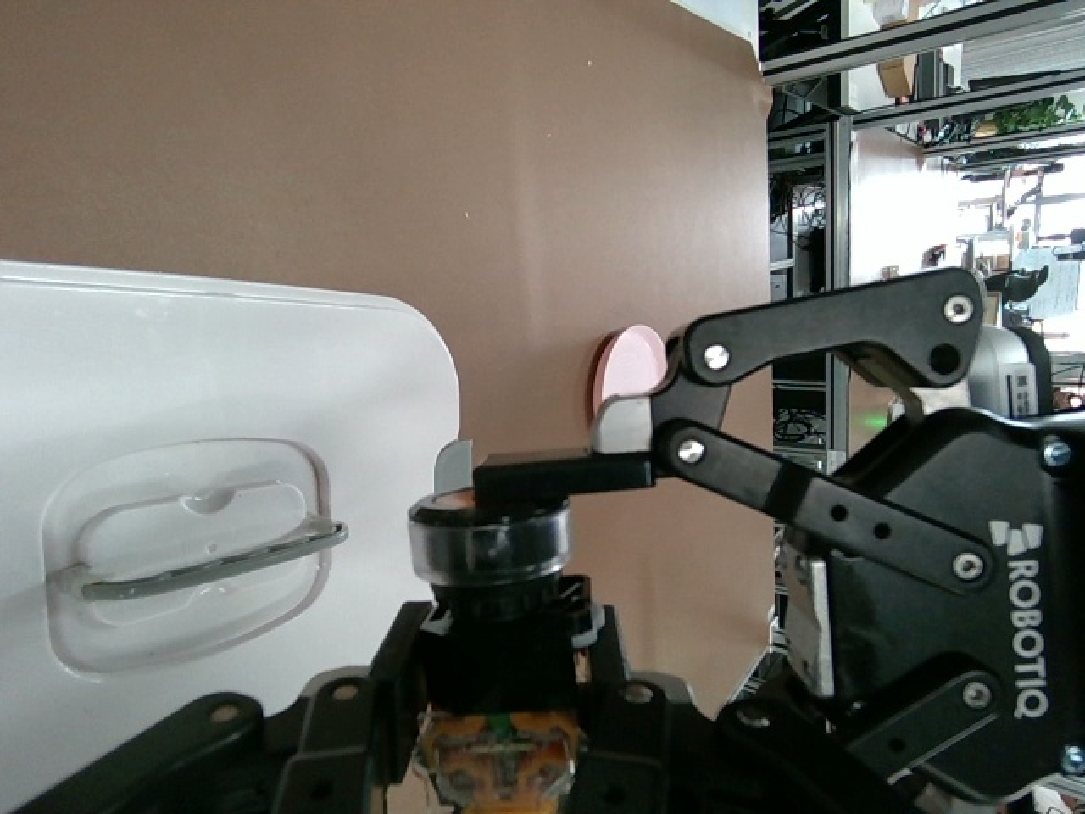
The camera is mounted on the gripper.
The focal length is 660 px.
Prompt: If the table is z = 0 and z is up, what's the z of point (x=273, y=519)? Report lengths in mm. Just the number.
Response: 151

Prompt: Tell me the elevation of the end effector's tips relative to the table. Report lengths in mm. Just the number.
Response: 338

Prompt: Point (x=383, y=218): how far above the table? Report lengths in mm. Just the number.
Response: 0

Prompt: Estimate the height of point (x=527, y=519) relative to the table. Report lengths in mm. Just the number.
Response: 361

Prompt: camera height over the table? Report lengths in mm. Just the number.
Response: 441

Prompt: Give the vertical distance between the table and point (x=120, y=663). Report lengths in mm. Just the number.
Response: 150

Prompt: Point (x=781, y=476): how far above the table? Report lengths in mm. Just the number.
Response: 398

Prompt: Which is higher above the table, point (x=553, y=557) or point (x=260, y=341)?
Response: point (x=553, y=557)

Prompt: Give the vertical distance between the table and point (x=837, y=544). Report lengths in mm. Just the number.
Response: 409

